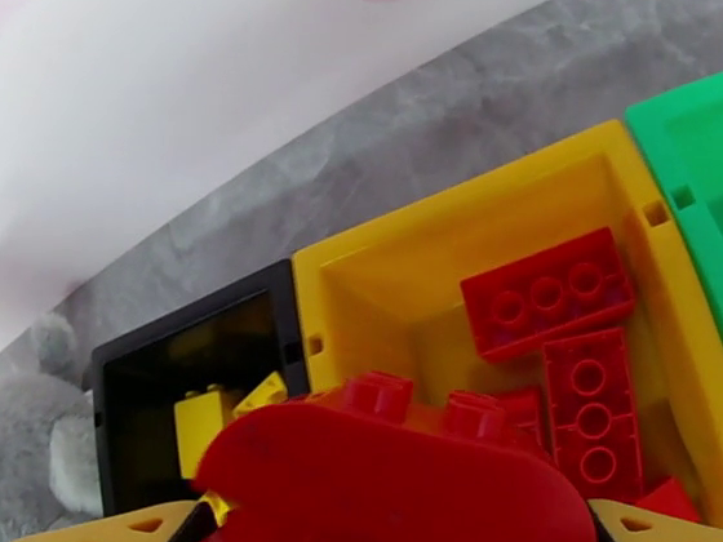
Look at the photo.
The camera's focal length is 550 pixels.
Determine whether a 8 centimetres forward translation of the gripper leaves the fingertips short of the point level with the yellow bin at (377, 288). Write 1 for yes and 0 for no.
1
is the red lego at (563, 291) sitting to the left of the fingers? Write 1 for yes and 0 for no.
0
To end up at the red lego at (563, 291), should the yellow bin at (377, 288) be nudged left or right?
right
